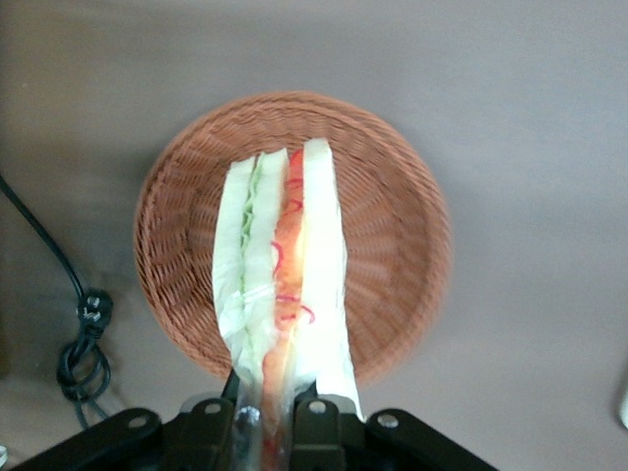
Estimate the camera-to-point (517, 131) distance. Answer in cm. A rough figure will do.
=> roughly 41 cm
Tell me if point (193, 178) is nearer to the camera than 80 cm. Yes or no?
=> yes
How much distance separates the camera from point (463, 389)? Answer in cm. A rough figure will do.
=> roughly 48 cm
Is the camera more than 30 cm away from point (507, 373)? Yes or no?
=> yes
